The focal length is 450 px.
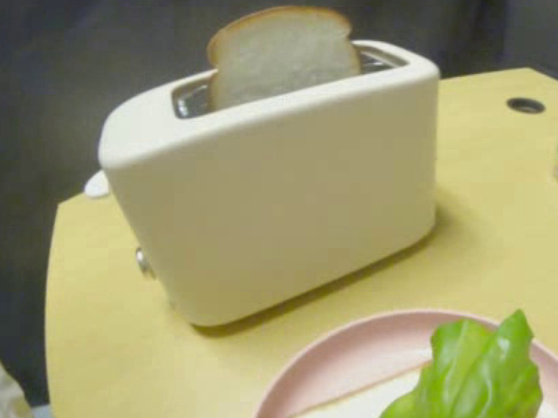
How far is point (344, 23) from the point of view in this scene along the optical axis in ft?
0.890

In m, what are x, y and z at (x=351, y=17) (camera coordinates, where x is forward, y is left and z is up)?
(0.722, -0.086, 0.386)

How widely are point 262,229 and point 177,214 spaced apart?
0.186 ft

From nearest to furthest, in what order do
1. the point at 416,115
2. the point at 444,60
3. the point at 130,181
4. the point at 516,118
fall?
the point at 130,181
the point at 416,115
the point at 516,118
the point at 444,60

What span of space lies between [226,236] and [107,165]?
91mm

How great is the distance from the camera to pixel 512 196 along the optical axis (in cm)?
39.3

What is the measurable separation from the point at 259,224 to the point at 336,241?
63mm

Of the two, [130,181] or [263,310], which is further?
[263,310]

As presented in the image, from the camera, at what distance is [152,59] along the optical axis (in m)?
0.684

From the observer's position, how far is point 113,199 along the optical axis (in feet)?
1.777

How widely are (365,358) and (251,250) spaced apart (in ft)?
0.351

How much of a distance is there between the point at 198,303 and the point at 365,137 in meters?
0.164

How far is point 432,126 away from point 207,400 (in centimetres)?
26.1

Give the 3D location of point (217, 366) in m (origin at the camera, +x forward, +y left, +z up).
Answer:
(0.308, 0.051, -0.124)

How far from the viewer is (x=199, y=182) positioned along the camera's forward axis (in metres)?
0.248

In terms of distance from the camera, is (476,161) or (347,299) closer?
(347,299)

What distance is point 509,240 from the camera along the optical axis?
346mm

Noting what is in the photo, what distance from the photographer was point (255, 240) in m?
0.284

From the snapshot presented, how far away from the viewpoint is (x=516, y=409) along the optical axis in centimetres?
11.7

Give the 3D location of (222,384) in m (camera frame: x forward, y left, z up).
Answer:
(0.295, 0.048, -0.134)

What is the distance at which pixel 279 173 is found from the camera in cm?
26.1

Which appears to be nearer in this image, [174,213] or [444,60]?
[174,213]

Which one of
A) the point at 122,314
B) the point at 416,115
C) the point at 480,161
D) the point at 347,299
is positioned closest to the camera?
the point at 416,115
